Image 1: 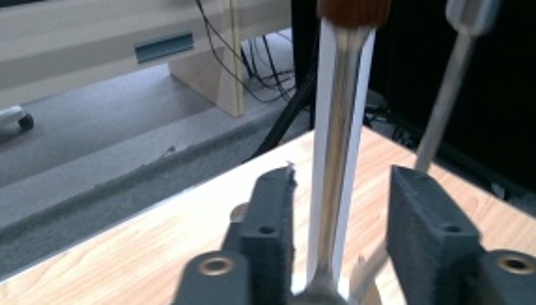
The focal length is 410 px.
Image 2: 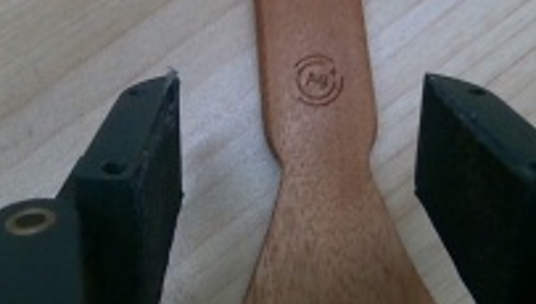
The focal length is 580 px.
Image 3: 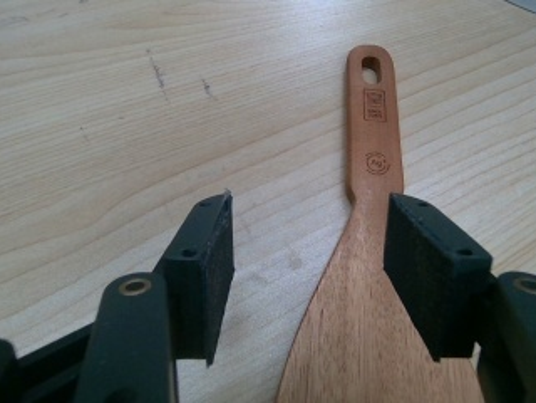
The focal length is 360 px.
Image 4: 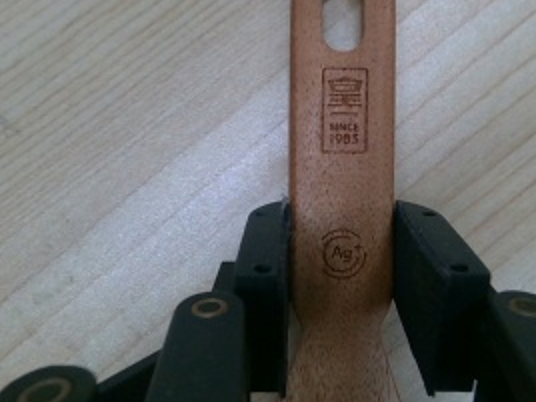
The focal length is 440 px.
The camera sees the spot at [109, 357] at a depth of 0.4 feet.
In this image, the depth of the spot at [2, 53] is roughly 0.4 feet.
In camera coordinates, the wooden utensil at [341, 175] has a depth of 0.3 feet.
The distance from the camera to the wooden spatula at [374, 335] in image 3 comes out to 0.4 feet.
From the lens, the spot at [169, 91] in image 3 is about 0.6 feet away.
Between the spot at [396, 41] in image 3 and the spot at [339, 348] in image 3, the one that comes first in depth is the spot at [339, 348] in image 3.
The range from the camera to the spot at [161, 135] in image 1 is 5.4 feet.
